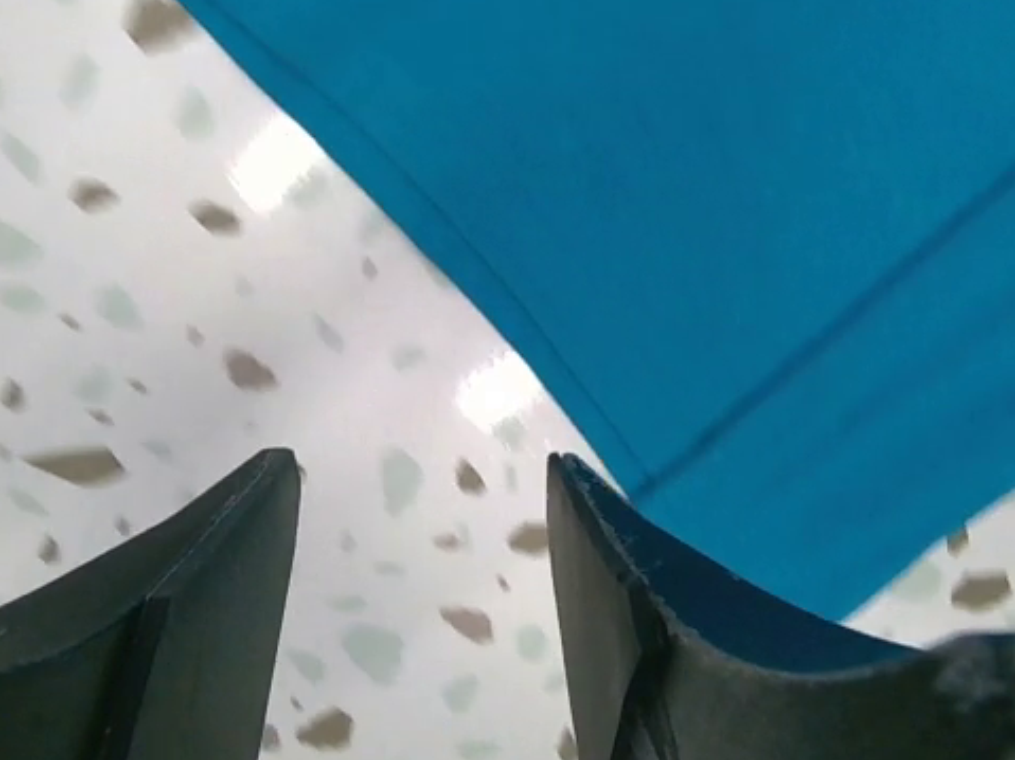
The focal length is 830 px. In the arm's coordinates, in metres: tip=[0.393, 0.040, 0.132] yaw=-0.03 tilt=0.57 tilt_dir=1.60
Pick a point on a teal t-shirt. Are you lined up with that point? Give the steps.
Teal t-shirt: at (727, 68)
Spot straight below the gripper: (448, 307)
Offset right in the image ≈ 0.081 m
Offset up in the image ≈ 0.073 m
Image right, in the arm's axes = (cos(yaw), sin(yaw)) = (cos(-0.03), sin(-0.03)) = (1.000, -0.030)
Image up, in the arm's axes = (-sin(yaw), cos(yaw)) = (0.030, 1.000)
Move = offset right · image right + offset up · image up = 0.081 · (1.000, -0.030) + 0.073 · (0.030, 1.000) = (0.083, 0.071) m
New position = tip + move = (0.393, 0.040) + (0.083, 0.071) = (0.476, 0.111) m
Distance to move = √(0.083² + 0.071²) = 0.109 m
Lined up (within 0.02 m)? 0.109 ≥ 0.02, so no
